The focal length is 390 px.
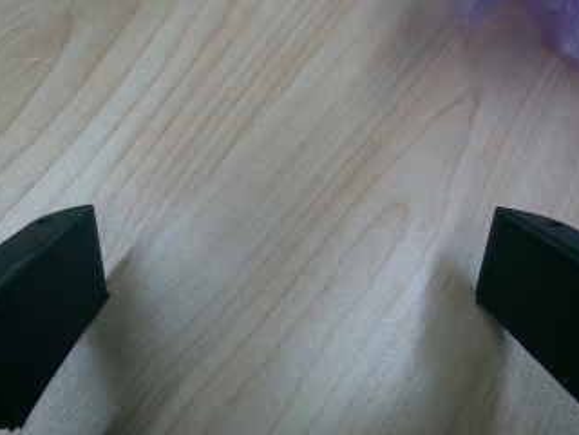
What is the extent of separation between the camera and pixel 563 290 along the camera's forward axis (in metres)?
0.07

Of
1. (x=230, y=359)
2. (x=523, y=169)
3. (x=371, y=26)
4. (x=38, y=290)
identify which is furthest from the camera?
(x=371, y=26)

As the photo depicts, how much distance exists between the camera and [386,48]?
13.8 cm

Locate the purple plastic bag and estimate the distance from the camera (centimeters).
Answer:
[578,31], 14.1 centimeters

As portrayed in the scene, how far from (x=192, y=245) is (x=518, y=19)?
14.3 cm

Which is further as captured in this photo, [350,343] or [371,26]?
[371,26]

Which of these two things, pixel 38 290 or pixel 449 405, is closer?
pixel 38 290

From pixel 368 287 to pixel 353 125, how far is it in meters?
0.05

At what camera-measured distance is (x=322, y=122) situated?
0.404 feet

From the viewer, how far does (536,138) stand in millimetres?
126

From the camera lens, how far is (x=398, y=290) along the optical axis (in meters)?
0.10

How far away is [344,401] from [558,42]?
0.14 m

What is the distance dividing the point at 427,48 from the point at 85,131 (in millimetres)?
117

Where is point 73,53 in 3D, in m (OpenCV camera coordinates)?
(-0.073, -0.056, 0.127)

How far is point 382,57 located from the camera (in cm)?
13.7

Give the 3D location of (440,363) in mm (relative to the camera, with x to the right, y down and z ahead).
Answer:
(36, 35, 96)

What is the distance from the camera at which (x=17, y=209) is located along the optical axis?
4.05 inches

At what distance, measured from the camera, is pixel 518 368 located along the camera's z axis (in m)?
0.10
